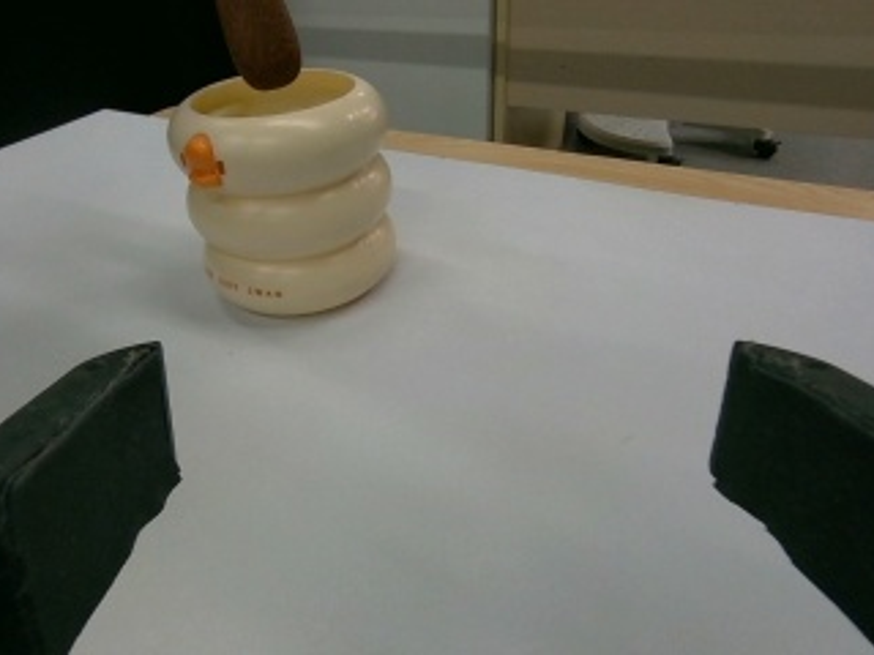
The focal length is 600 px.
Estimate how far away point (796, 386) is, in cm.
7.6
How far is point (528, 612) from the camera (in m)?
0.173
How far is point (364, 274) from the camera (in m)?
0.299
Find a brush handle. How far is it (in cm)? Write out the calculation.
Position in the image: (260, 31)
Endpoints: (231, 49), (297, 30)
Apparent span = √((297 − 231)² + (49 − 30)²) = 69 px
Physical span ≈ 3.0 cm
Distance from the camera = focal length × physical span ÷ apparent span = 600 × 3.0 ÷ 69 = 26.1 cm
